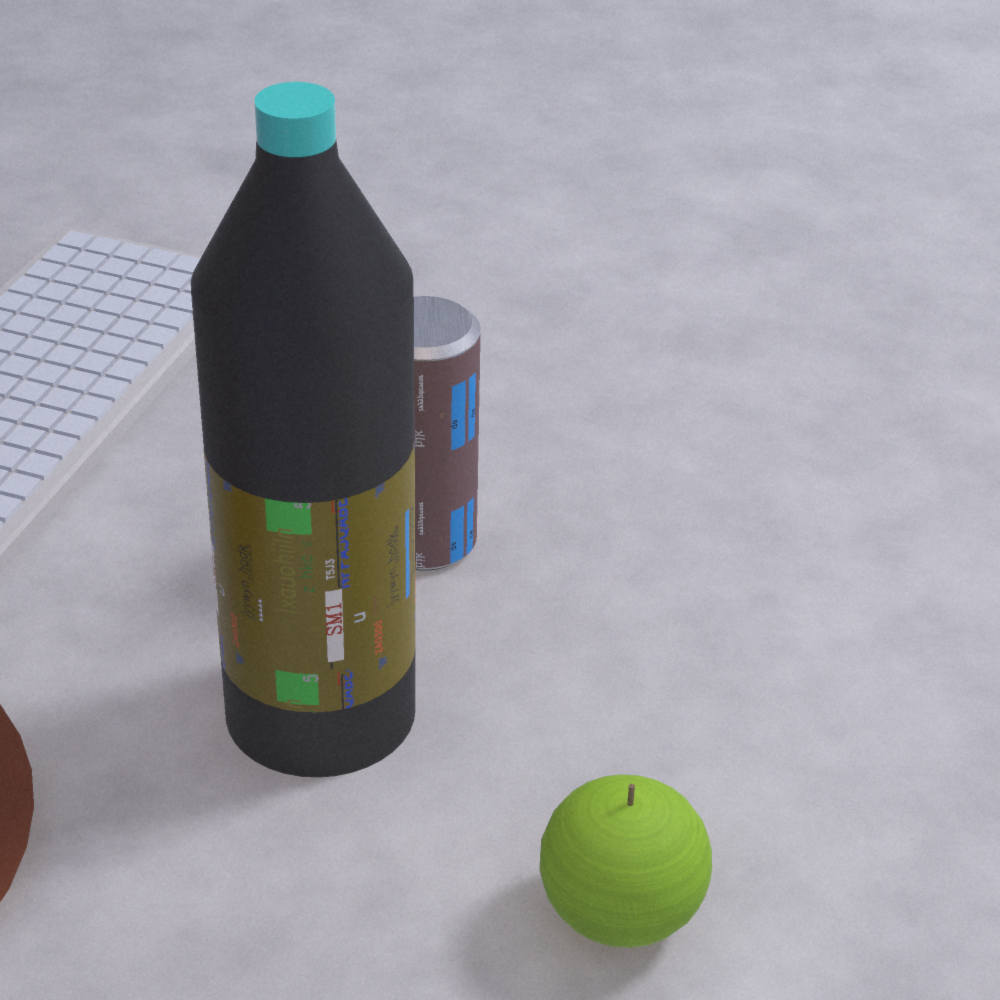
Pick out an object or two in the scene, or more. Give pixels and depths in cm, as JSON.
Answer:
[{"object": "bottle", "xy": [309, 452], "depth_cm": 82.3}]

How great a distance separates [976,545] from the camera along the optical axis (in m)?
1.07

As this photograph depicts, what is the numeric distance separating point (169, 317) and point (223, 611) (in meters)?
0.34

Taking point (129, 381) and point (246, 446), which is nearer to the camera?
point (246, 446)

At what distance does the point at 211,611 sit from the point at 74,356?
0.721 ft

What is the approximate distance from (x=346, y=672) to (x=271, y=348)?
169 millimetres

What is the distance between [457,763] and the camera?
941 millimetres

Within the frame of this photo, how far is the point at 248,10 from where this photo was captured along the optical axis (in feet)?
5.15

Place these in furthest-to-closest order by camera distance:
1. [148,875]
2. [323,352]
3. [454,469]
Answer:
1. [454,469]
2. [148,875]
3. [323,352]

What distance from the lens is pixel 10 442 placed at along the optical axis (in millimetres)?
1099

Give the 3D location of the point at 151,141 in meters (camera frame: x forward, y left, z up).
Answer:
(1.402, 0.234, 0.241)

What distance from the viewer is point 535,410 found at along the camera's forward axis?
116.2 cm

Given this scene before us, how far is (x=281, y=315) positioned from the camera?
789 mm

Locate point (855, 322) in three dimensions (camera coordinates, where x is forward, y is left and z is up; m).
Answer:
(1.241, -0.212, 0.106)

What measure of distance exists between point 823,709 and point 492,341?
34.5 cm

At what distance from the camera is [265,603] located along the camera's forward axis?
0.88 metres

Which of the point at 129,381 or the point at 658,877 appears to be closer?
the point at 658,877

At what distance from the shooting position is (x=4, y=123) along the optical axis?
55.83 inches
